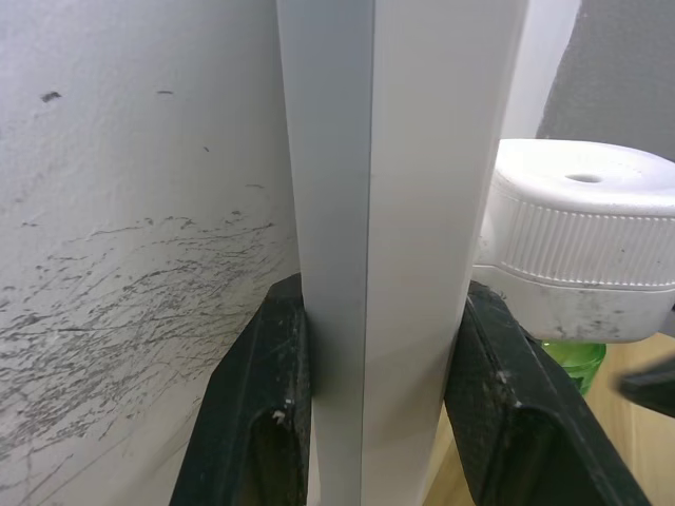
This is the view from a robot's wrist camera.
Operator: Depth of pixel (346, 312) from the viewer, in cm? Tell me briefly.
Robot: It's roughly 6.8 centimetres from the lens.
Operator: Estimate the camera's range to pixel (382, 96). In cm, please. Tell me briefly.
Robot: Roughly 5.4 centimetres.
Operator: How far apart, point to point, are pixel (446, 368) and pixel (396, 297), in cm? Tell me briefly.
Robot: Looks like 2.0 centimetres.
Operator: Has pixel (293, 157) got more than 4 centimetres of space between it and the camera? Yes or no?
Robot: yes
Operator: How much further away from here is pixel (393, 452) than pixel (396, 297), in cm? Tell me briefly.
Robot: Around 2.0 centimetres deeper.
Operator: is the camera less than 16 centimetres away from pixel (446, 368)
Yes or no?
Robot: yes
